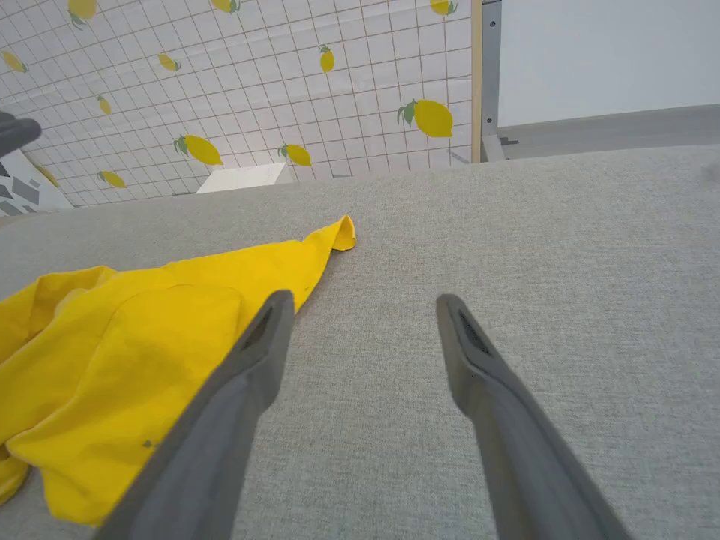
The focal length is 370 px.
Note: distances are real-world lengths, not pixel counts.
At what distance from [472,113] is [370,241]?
0.633 meters

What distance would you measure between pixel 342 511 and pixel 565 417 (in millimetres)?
114

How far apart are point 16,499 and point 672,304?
396 mm

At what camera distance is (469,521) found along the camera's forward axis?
0.155 m

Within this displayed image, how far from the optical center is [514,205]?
0.304 metres

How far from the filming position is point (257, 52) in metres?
0.768

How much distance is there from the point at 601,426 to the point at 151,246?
1.257 feet

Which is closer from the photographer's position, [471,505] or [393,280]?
[471,505]

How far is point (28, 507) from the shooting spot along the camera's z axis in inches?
7.73

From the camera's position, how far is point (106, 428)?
0.180 meters

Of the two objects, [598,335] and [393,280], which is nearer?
[598,335]

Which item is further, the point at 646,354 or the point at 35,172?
the point at 35,172

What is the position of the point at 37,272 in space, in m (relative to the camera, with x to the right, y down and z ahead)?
(-0.337, 0.003, 0.371)

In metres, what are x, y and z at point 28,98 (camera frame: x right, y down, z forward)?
(-0.866, -0.449, 0.910)

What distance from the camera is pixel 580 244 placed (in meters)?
0.257

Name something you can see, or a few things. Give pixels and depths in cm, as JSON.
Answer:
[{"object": "garment", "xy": [119, 352], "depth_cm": 18.0}]

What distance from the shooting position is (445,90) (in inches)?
30.34

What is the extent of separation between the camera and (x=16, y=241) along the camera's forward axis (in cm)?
45.9
